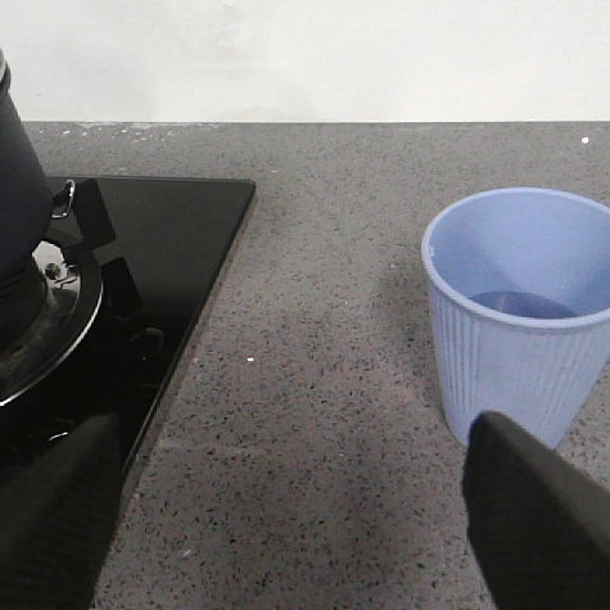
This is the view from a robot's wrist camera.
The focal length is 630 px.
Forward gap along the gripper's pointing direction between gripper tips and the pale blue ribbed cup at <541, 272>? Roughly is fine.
17 cm
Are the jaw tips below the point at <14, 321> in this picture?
Yes
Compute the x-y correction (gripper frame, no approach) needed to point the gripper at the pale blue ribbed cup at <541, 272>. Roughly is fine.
Right: 11 cm; down: 2 cm
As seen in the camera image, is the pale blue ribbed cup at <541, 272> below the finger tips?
No
